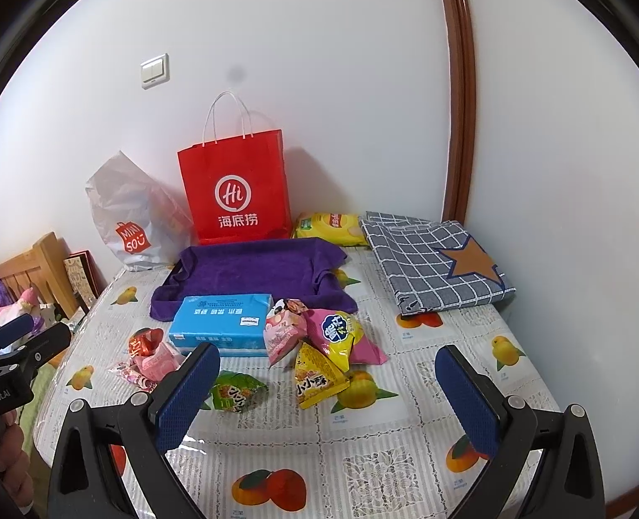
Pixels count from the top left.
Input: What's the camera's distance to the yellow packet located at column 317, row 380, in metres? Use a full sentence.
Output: The z-distance from the camera to the yellow packet located at column 317, row 380 is 0.29 metres.
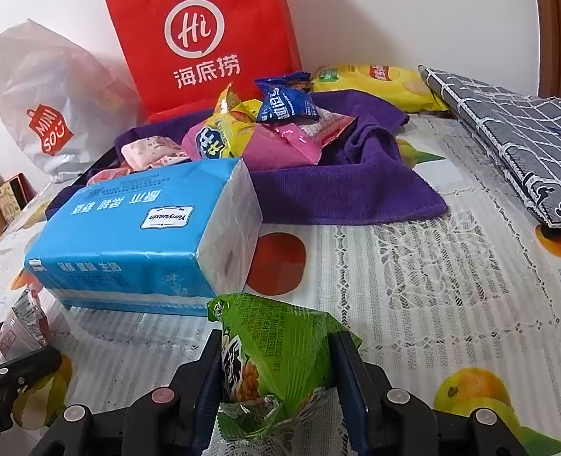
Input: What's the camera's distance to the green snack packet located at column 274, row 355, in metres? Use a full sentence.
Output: The z-distance from the camera to the green snack packet located at column 274, row 355 is 0.08 metres.
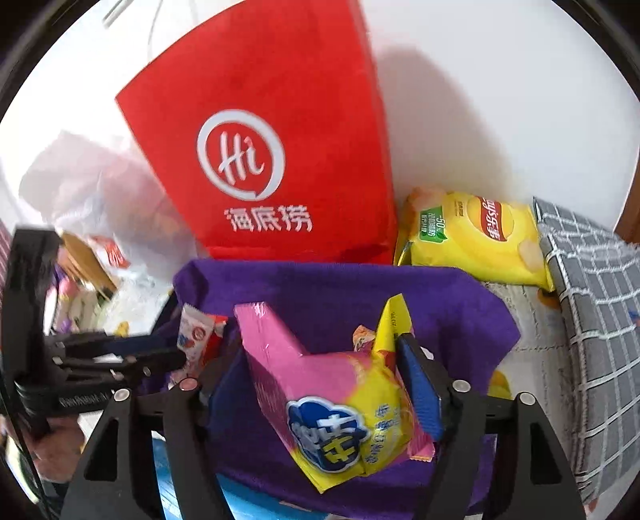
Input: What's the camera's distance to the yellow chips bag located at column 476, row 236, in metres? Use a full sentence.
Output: The z-distance from the camera to the yellow chips bag located at column 476, row 236 is 0.21 metres.
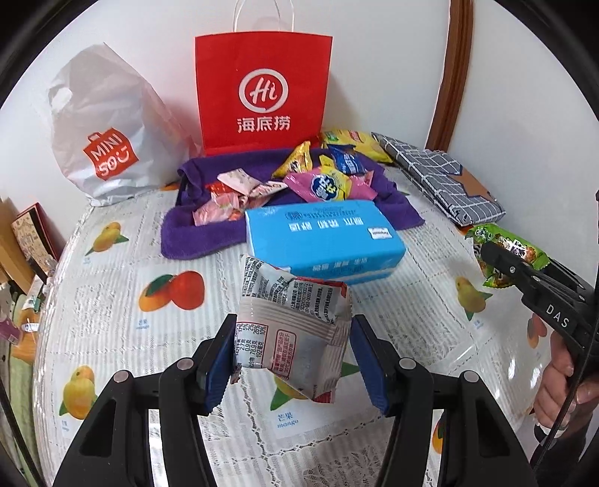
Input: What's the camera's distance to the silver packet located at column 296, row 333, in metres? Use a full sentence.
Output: The z-distance from the camera to the silver packet located at column 296, row 333 is 0.10 metres.
